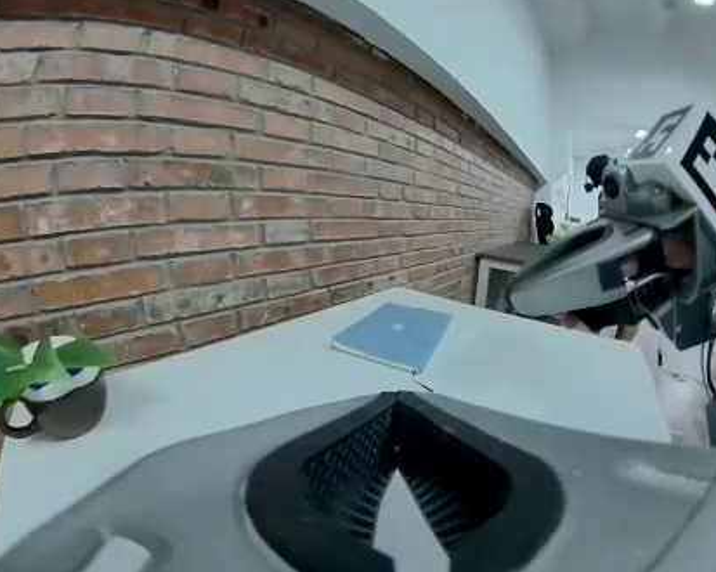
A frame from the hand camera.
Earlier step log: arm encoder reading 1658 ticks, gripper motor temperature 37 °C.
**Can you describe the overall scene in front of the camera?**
A white table stands beside a red brick wall, with a blue book and a leafy plant on it. A grey gripper fills the bottom of the view, and another grey device with black-and-white markers is on the right.

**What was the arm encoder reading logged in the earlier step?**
1658 ticks

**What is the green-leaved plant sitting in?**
The plant is in a dark mug-like pot with a handle.

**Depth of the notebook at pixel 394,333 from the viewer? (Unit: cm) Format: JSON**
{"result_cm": 45.6}

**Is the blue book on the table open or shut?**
The blue book is shut.

